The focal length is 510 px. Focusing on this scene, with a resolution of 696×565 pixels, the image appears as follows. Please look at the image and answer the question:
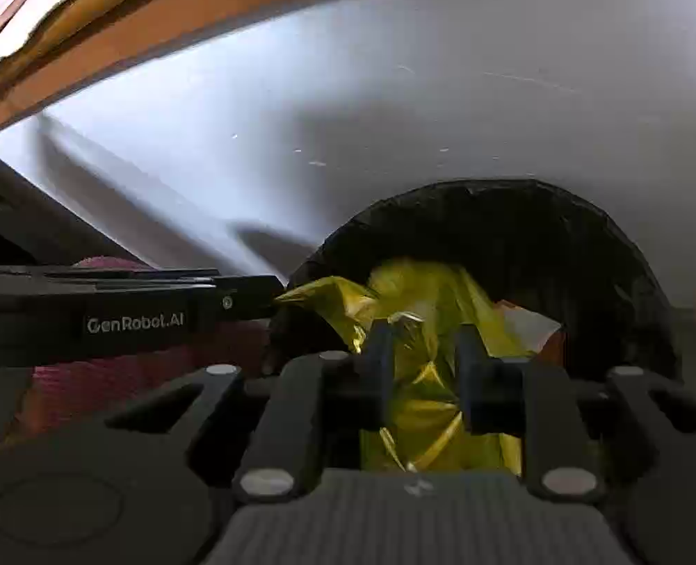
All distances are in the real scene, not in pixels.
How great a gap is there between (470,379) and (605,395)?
2.6cm

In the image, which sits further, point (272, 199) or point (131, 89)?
point (272, 199)

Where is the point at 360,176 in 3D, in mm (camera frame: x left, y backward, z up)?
(-9, -399, 83)

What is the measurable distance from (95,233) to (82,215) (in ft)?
0.25

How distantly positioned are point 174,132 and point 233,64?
0.454 ft

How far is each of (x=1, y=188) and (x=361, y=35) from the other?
740 mm

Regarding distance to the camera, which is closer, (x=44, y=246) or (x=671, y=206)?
(x=671, y=206)

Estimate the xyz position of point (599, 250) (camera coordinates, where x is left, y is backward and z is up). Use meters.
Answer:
(-0.158, -0.300, 0.017)

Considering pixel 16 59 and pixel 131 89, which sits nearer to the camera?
pixel 16 59

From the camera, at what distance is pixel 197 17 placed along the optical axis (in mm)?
251

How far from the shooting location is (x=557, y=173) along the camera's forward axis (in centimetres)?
31.2

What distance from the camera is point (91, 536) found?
4.8cm

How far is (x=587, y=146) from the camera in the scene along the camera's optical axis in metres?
0.28

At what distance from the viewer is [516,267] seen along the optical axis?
37.1 centimetres

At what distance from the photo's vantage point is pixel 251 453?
68mm

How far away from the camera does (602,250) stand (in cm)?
29.8

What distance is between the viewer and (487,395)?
0.299 feet
